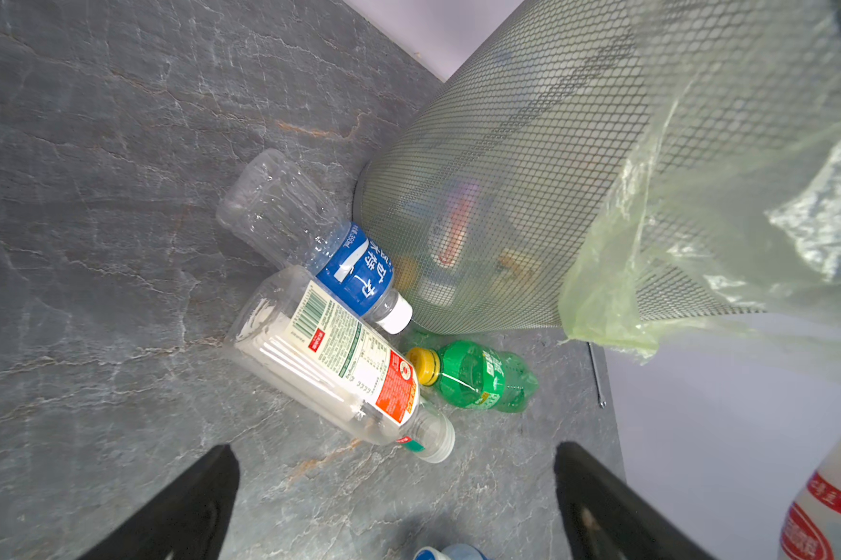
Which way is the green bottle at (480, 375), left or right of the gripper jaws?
right
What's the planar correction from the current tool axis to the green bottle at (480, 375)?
right: 8.8 centimeters, down: 12.3 centimeters
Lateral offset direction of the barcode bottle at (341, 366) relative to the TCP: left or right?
left
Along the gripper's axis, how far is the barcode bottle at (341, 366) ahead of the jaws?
9.2 centimeters
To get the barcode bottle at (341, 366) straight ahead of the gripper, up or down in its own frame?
down
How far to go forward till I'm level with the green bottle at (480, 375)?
17.1 centimeters
